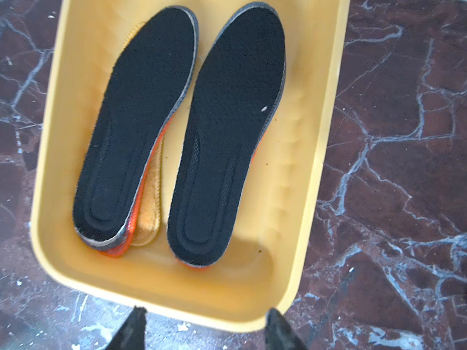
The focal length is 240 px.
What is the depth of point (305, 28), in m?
0.259
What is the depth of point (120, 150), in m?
0.254
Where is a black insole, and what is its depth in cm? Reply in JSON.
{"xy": [237, 91], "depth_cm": 23.5}
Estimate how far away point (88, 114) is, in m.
0.270
